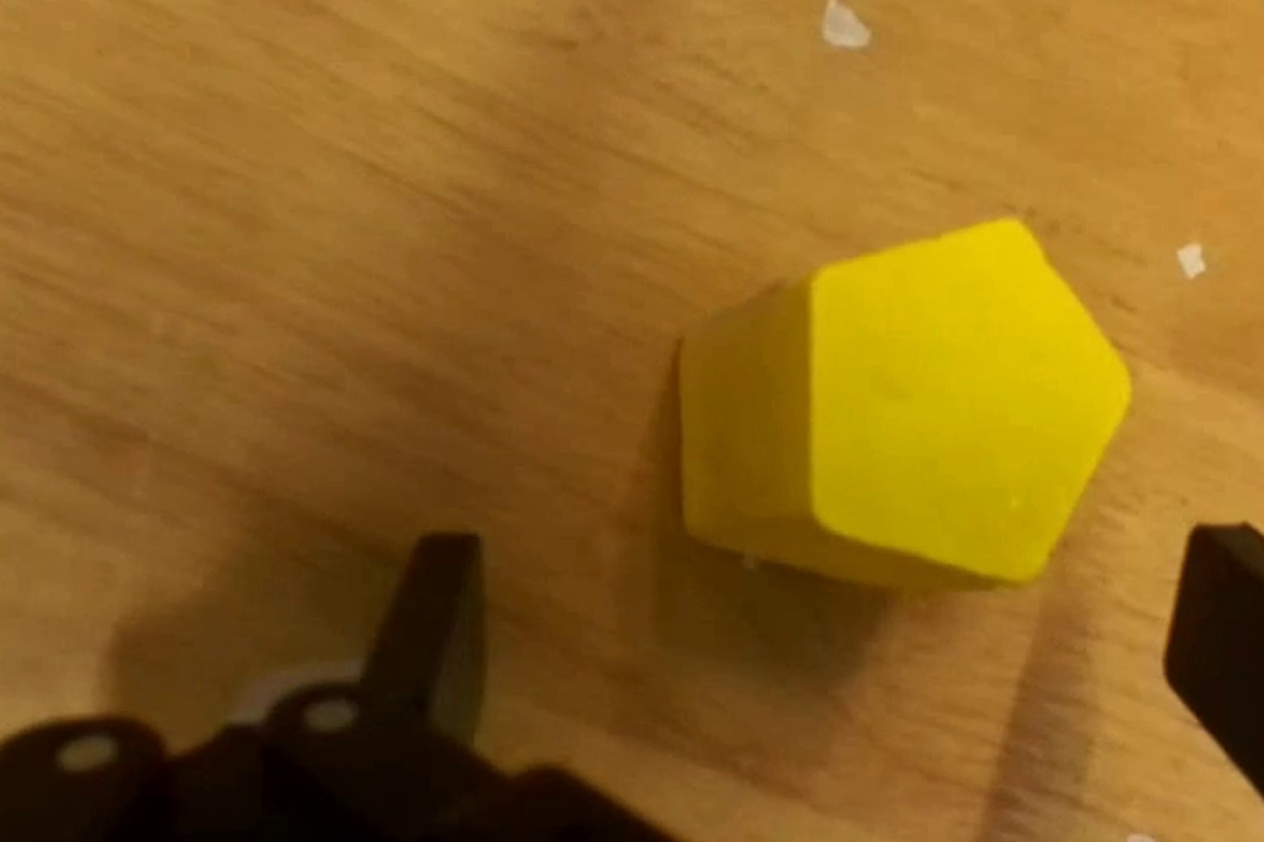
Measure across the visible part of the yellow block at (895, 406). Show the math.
Actual span ≈ 5.5 cm
Endpoints: (680, 414), (1130, 398)
Span in pixels = √((1130 − 680)² + (414 − 398)²) = 450 px
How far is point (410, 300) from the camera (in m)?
0.17
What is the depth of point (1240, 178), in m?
0.20
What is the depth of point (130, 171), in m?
0.16
